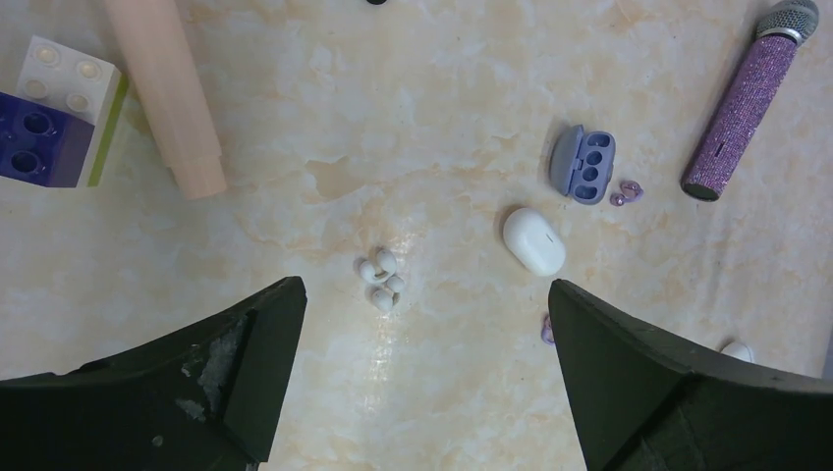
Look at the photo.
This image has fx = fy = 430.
- Wider than 7.6 cm? I mean the purple case near column 585, row 151.
- no
- What's the z-distance of the purple case near column 585, row 151 from the camera? Use centimeters.
- 36.3 cm
